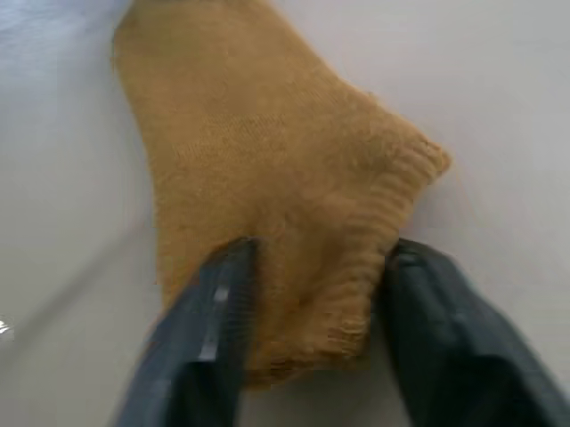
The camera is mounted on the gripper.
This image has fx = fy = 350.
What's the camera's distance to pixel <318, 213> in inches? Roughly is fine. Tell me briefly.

Estimated at 4 inches.

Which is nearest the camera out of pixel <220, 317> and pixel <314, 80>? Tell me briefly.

It looks like pixel <220, 317> is nearer.

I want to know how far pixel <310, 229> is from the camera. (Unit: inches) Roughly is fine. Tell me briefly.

About 4 inches from the camera.

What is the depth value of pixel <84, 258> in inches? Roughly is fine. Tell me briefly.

Looks like 4 inches.

